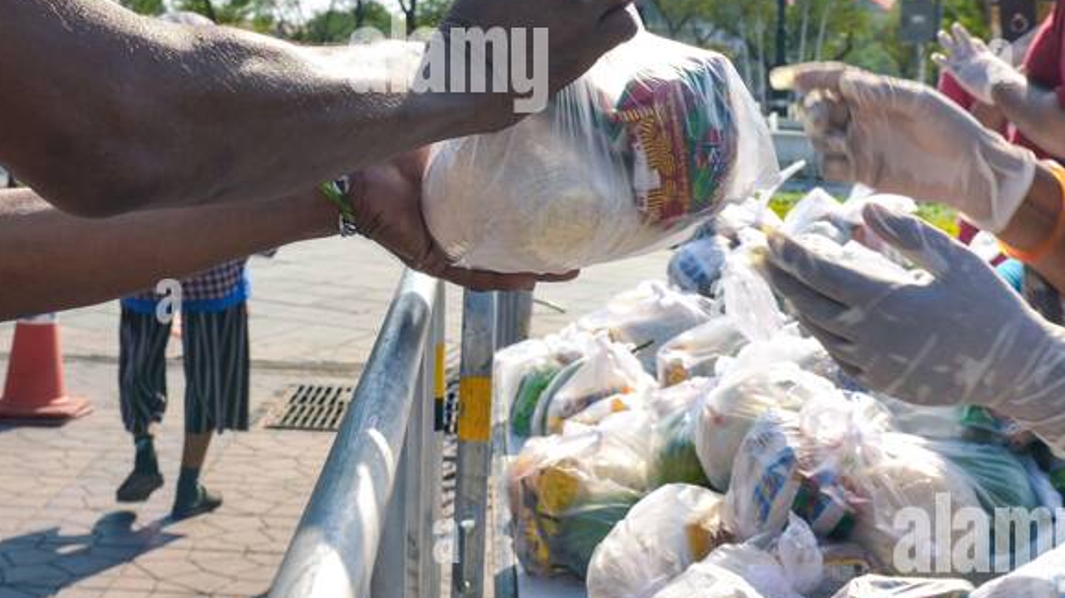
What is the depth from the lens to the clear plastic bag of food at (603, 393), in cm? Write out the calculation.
Edges: (540, 434), (637, 358)
Real size parallel to the image plane ≈ 34.5 cm
Size in the image = √((637 - 540)² + (434 - 358)²) = 123 px
Focal length ≈ 1470 px
Depth = focal length × real size / size in the image = 1470 × 34.5 / 123 = 412.3 cm
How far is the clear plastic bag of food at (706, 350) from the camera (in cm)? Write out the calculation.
Edges: (654, 374), (744, 332)
Real size parallel to the image plane ≈ 27.3 cm
Size in the image = √((744 - 654)² + (374 - 332)²) = 99 px
Depth = focal length × real size / size in the image = 1470 × 27.3 / 99 = 405.4 cm
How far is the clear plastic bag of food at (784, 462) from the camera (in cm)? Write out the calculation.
Edges: (819, 398), (819, 541)
Real size parallel to the image plane ≈ 26.8 cm
Size in the image = 541 - 398 = 143 px
Depth = focal length × real size / size in the image = 1470 × 26.8 / 143 = 275.5 cm
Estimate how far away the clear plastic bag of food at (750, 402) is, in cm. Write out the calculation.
Edges: (697, 460), (820, 356)
Real size parallel to the image plane ≈ 33.8 cm
Size in the image = √((820 - 697)² + (460 - 356)²) = 161 px
Depth = focal length × real size / size in the image = 1470 × 33.8 / 161 = 308.6 cm
